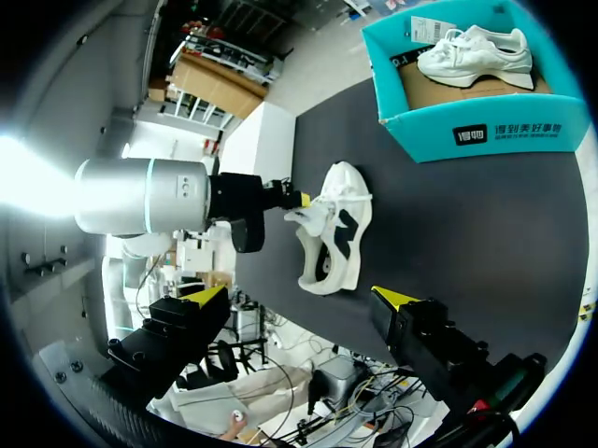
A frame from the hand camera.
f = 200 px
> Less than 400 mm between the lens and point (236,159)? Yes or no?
no
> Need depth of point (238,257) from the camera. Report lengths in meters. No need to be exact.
0.89 m
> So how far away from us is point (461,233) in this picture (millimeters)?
250 mm
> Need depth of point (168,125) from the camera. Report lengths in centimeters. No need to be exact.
371 cm
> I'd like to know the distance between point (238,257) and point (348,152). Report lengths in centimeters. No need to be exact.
68 cm
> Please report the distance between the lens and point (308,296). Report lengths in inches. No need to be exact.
20 in
